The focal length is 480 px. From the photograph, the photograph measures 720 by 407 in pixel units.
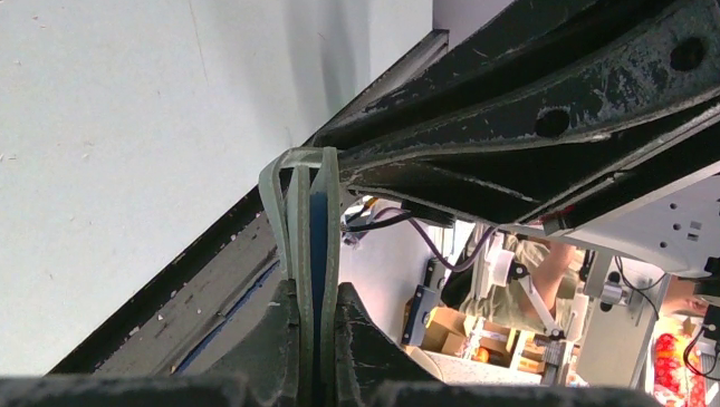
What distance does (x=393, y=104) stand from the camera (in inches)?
6.24

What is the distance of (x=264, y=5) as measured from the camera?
0.350m

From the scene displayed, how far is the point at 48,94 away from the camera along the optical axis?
221 millimetres

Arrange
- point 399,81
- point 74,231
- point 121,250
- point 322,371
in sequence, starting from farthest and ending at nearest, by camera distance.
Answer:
point 399,81, point 121,250, point 74,231, point 322,371

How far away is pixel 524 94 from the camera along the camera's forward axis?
0.142 metres

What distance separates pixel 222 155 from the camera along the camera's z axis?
1.125 ft

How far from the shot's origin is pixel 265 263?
0.414 metres

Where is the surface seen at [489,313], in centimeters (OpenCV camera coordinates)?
(45.5, 39.3, 171.7)

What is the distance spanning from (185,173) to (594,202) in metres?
0.242

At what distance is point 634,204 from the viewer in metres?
0.166

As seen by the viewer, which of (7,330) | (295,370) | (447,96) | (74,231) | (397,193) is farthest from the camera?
(74,231)

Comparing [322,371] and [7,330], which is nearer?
[322,371]

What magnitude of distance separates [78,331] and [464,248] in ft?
3.606

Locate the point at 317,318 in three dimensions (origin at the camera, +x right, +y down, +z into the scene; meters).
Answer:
(-0.010, 0.027, 0.110)

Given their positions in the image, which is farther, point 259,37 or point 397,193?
point 259,37

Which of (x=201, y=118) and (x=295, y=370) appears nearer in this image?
(x=295, y=370)

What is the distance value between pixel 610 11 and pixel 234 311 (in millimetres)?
337

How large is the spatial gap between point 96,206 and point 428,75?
198 mm

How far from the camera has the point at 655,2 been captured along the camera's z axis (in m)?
0.128

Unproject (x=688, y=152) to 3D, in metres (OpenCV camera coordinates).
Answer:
(0.096, -0.015, 0.148)

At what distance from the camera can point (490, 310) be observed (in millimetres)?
1700

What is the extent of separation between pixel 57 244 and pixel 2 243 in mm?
27
